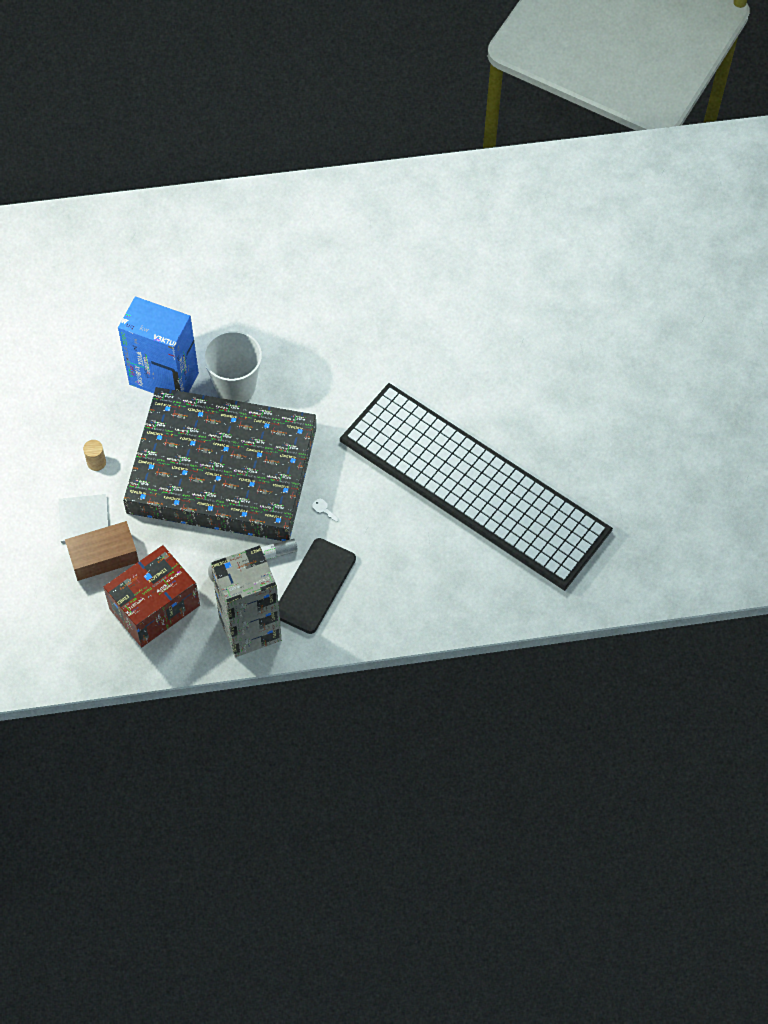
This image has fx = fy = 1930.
Between the block at (102, 550) and the battery at (280, 549), the distance is 27 cm.
The straight-line distance between the cup at (233, 364) and the box at (247, 601) is 52 cm.
The image puts the box at (247, 601) at a depth of 274 cm.
